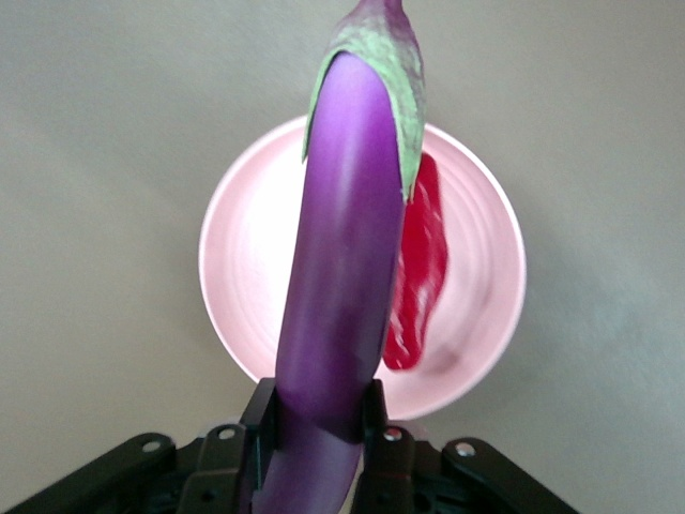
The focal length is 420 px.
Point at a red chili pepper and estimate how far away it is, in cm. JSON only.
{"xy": [422, 265], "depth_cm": 23.2}
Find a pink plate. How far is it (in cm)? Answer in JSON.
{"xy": [253, 213], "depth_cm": 26.8}
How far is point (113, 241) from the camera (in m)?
0.298
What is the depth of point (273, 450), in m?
0.142
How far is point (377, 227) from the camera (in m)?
0.124
